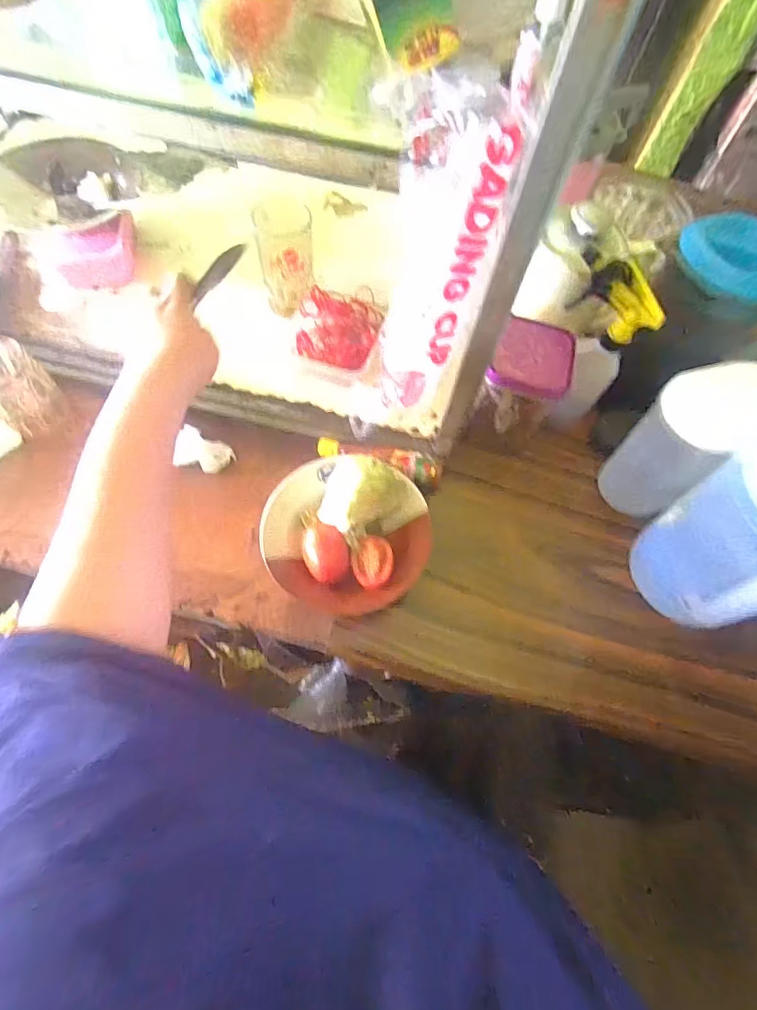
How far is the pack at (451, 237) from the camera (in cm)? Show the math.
Edges: (451, 67), (421, 407)
Real size ≈ 33.2 cm
Size in pixels = sqrt((451 - 421)^2 + (407 - 67)^2) = 341 px
Focal length ≈ 460 px
Distance from the camera = focal length * real size / size in pixels = 460 * 33.2 / 341 = 44.8 cm
